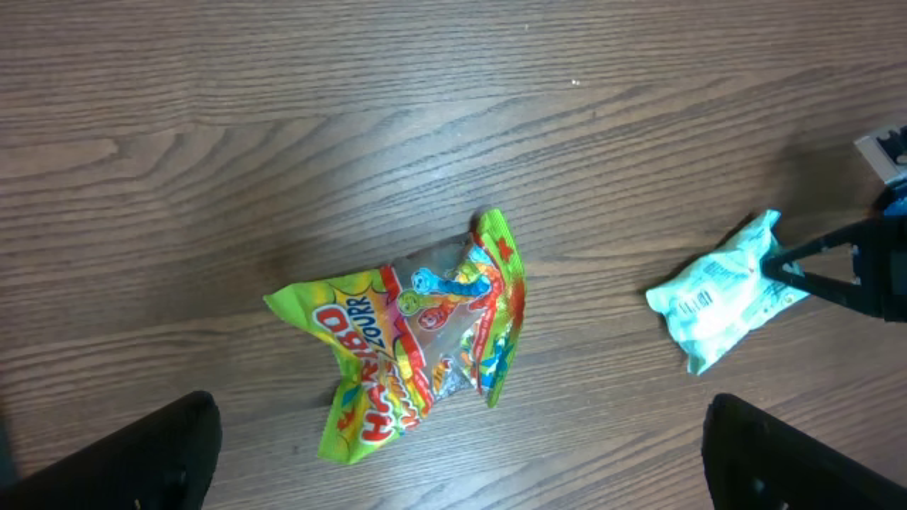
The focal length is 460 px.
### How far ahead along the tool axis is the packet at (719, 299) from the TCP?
0.234 m

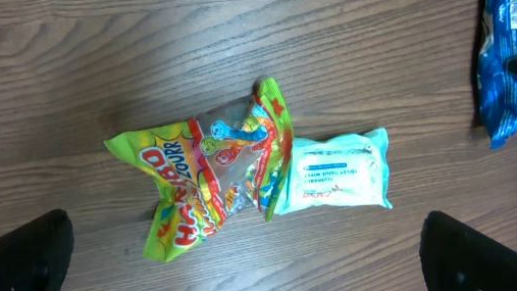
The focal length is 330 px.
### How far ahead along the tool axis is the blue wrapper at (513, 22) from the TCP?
0.287 m

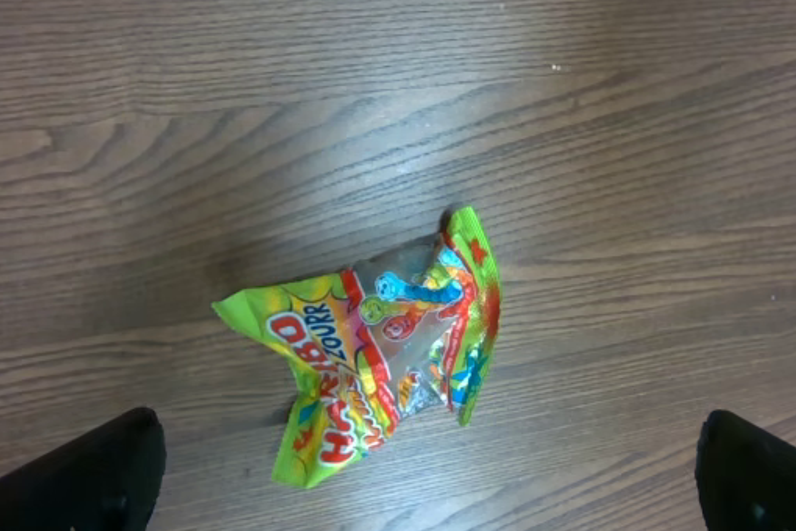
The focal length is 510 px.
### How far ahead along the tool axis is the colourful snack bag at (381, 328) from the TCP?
0.170 m

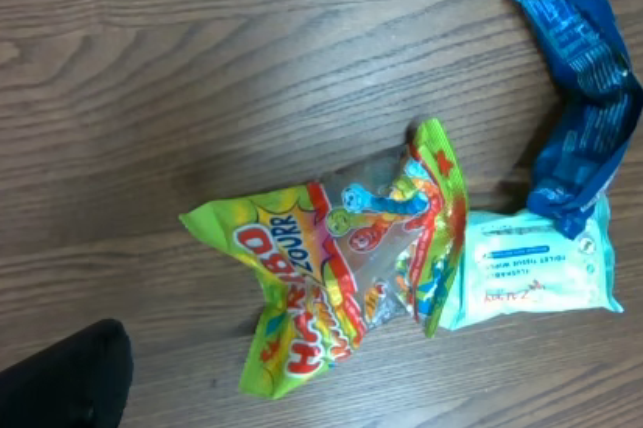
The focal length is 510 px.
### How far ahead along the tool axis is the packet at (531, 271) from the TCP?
0.199 m

